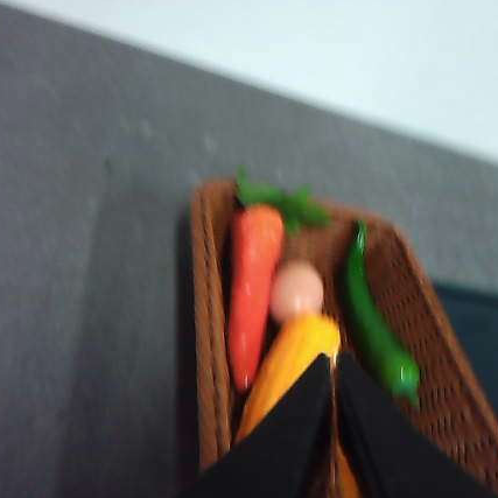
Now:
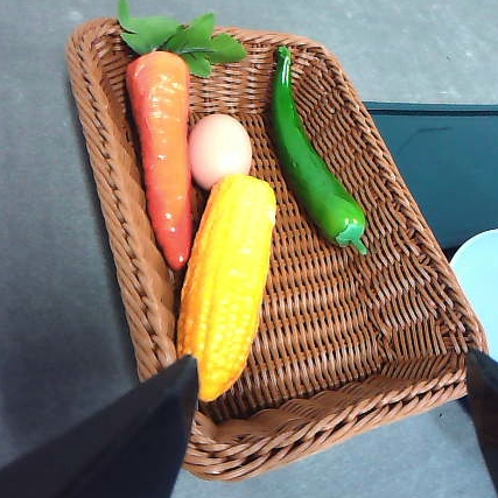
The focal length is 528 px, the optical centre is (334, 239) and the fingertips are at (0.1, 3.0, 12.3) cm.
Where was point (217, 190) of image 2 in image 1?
[290, 325]
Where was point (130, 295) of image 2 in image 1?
[205, 397]
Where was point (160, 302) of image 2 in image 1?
[227, 409]
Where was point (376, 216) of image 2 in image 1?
[430, 375]
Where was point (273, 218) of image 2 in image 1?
[335, 357]
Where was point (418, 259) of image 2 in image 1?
[469, 422]
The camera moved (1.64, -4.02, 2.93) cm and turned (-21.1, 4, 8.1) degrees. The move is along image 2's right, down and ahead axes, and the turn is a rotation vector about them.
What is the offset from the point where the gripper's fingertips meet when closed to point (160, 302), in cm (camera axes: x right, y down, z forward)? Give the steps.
Match in image 1: (227, 409)
Lens distortion: small
Without the rotation = (227, 409) rotated by (21.1, -4, -8.1) degrees = (205, 226)
Shift in y = 226 - 302 = -76 px
Pixels from centre = 226 - 239 = -13 px
Depth = (focal length × move down - pixels from centre × move ahead) / shift = (528 × (-4.02) - (-13) × 2.93) / (-76) = (-2122.56 - (-38.09)) / (-76) = -2084.47 / (-76) = 27.4 cm
Right of the camera = (x - centre x) × depth / focal length = (160 - 334) × 27.4 / 528 = -9.0 cm
Down from the camera = (y - centre y) × depth / focal length = (302 - 239) × 27.4 / 528 = 3.3 cm
Offset = (right, down, depth) - fingertips = (-9.0, 3.3, 27.4) - (0.1, 3.0, 12.3) = (-9.1, 0.3, 15.1) cm
Would closing now pinch that exact spot? no
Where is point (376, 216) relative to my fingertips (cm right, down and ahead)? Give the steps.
Match in image 1: (430, 375)
Lens distortion: small
Without the rotation = (430, 375) rotated by (21.1, -4, -8.1) degrees = (394, 166)
Shift in y = 166 - 216 = -50 px
Pixels from centre = 166 - 239 = -73 px
Depth = (focal length × move down - pixels from centre × move ahead) / shift = (528 × (-4.02) - (-73) × 2.93) / (-50) = (-2122.56 - (-213.89)) / (-50) = -1908.67 / (-50) = 38.2 cm
Right of the camera = (x - centre x) × depth / focal length = (376 - 334) × 38.2 / 528 = 3.0 cm
Down from the camera = (y - centre y) × depth / focal length = (216 - 239) × 38.2 / 528 = -1.7 cm
Offset = (right, down, depth) - fingertips = (3.0, -1.7, 38.2) - (0.1, 3.0, 12.3) = (2.9, -4.7, 25.9) cm
Would closing now pinch that exact spot? no
